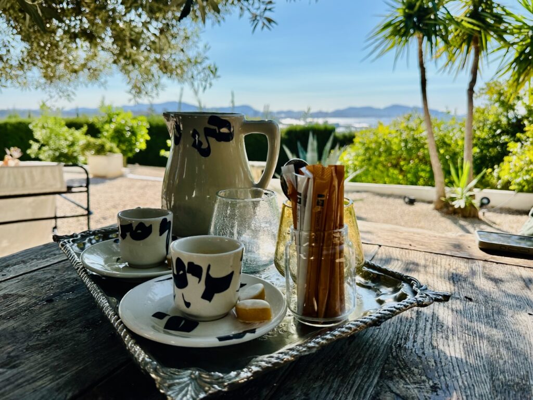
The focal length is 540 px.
| real length of the white saucer seen at (189, 333) (mm) | 131 |
| the wrapped sugar stick bundle seen at (315, 235) overall length (mm) | 126 |
| the small espresso cup seen at (205, 275) aperture needed (mm) | 55 |
| longest extent of the brown paper sugar packet seen at (338, 246) (mm) | 127 |
| the ceramic pitcher physical width (mm) | 145 |
